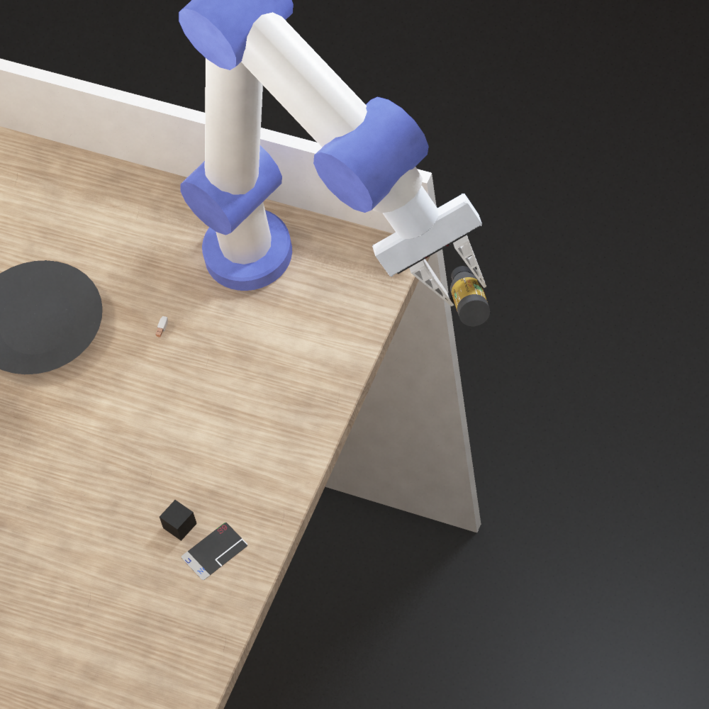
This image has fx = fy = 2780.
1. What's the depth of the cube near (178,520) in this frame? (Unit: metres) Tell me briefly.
Looks like 4.08 m.
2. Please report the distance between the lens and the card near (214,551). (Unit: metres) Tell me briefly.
Approximately 4.08 m.
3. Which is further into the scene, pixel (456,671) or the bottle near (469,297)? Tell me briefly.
Farther: pixel (456,671)
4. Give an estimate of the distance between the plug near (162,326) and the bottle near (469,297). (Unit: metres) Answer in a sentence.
That's roughly 0.65 m.
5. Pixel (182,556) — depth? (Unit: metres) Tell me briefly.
Estimated at 4.08 m.
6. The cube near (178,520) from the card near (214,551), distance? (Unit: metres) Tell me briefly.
~0.07 m
